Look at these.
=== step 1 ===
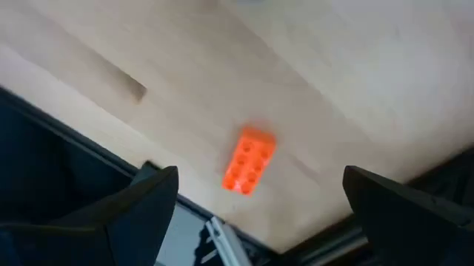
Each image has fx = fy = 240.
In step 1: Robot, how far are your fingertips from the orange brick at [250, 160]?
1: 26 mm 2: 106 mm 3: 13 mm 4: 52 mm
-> 2
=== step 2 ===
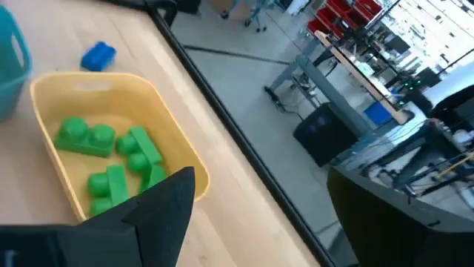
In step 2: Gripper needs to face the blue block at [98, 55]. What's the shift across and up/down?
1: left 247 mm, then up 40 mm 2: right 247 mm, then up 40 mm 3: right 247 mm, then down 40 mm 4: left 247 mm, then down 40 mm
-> 1
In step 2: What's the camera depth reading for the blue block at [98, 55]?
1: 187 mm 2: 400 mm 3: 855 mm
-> 2
